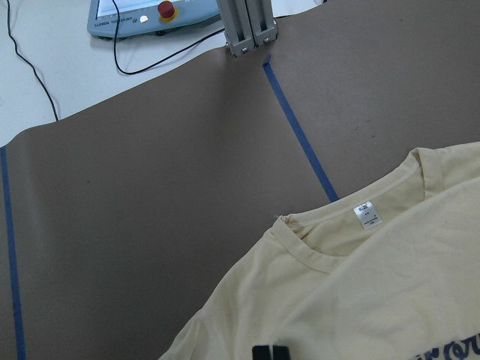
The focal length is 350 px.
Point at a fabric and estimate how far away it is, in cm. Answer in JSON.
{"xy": [327, 288], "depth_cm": 32.6}
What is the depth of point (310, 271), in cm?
36.5
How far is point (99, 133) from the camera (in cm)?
48.6
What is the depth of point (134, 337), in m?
0.379
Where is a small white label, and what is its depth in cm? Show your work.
Location: (365, 211)
Edge pixels: (361, 205), (374, 226)
Size in pixels = √((374 − 361)² + (226 − 205)²) = 25 px
Real size ≈ 2.6 cm
Distance from the camera = focal length × real size ÷ size in pixels = 350 × 2.6 ÷ 25 = 36.4 cm
